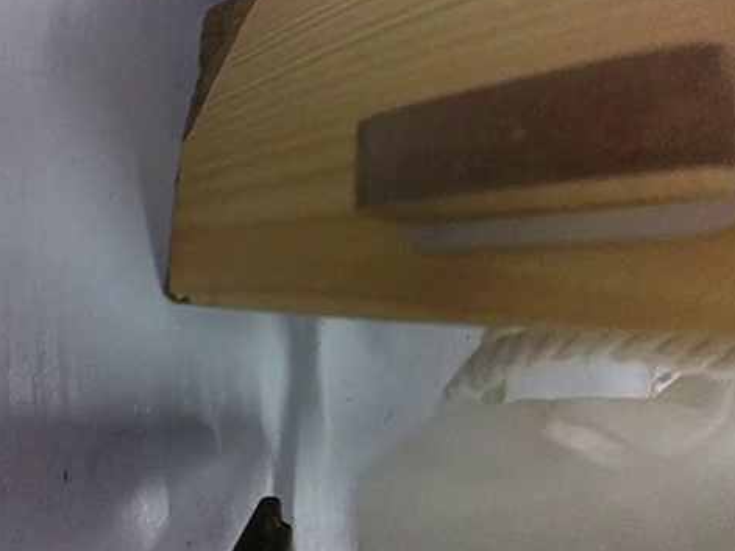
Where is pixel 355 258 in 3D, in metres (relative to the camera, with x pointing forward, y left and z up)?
(0.063, 0.001, 0.002)

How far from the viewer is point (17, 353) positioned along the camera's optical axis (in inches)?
2.90

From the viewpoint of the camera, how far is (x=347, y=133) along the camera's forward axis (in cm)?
6.6

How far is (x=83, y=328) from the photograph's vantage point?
0.083m

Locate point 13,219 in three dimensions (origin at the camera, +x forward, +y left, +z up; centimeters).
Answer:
(7.3, 5.8, 0.9)

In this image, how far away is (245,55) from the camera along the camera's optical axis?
86 millimetres

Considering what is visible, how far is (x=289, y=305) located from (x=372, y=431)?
80mm

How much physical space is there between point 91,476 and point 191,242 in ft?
0.153

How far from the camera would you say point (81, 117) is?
0.268 ft

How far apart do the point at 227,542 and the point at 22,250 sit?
7.3 centimetres

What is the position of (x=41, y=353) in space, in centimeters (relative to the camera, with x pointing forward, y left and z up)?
(7.7, 5.4, -1.4)

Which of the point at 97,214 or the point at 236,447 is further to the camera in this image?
the point at 236,447

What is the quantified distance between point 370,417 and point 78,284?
0.274ft

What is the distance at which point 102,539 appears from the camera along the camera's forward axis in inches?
3.25

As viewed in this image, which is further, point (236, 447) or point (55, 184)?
point (236, 447)

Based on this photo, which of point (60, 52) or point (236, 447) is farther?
point (236, 447)

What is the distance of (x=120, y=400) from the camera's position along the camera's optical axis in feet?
0.288

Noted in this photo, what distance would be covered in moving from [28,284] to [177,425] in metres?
0.039

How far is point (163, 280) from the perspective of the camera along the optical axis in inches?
3.73

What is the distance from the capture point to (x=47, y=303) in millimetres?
78
